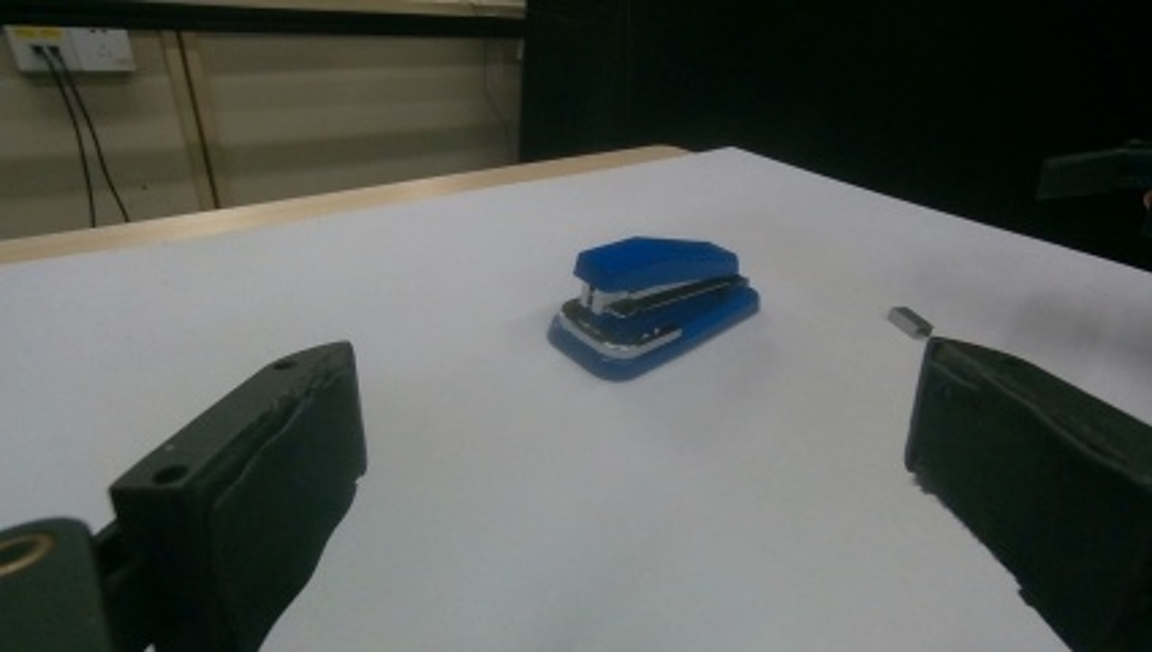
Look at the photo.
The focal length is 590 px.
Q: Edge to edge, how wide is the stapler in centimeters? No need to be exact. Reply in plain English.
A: The width across the stapler works out to 6 centimetres.
